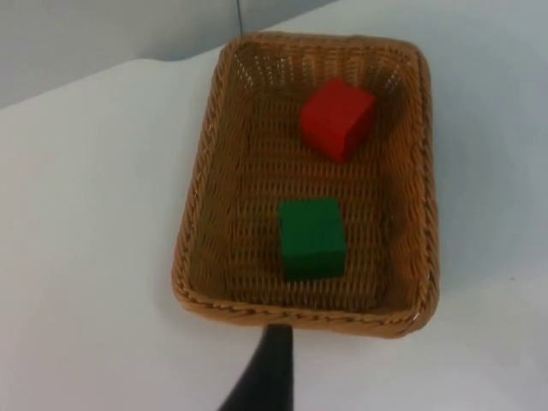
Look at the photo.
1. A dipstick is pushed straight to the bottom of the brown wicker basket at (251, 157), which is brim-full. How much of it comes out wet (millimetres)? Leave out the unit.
57
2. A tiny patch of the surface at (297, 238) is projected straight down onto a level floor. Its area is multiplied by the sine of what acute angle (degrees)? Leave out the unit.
88
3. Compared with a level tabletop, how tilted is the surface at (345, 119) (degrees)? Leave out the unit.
1
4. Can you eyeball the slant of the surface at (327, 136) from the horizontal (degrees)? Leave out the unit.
90
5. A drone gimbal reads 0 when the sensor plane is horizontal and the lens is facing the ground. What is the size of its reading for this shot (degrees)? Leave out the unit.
31
